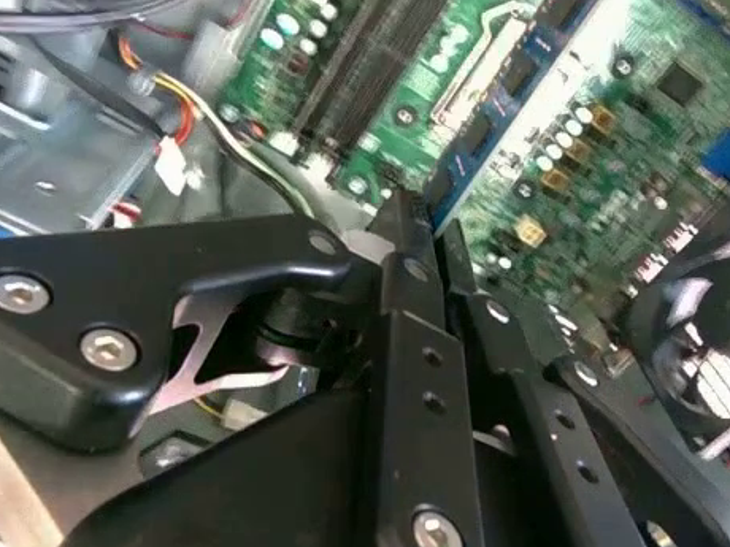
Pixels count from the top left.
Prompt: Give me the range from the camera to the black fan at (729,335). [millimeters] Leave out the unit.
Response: 247

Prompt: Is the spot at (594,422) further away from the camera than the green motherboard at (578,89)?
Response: no

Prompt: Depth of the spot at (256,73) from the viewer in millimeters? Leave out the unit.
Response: 295

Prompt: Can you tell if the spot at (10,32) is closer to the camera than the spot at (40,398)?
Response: no

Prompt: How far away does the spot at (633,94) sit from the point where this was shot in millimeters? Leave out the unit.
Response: 301

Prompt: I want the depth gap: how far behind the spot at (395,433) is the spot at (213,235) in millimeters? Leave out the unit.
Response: 26

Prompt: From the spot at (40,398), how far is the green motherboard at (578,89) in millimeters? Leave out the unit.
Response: 286

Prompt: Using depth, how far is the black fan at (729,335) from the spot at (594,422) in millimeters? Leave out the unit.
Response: 170

